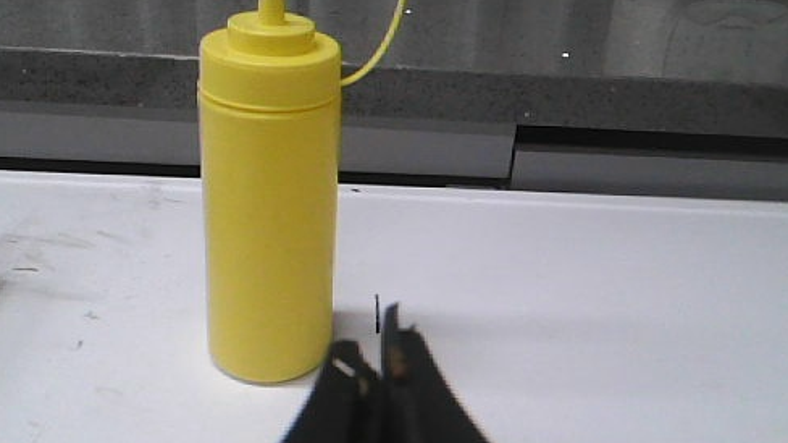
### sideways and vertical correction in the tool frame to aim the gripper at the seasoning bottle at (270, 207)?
left by 4.5 centimetres / down by 6.3 centimetres

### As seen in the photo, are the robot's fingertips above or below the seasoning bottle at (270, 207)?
below

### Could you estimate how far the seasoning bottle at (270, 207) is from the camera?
34.9 centimetres

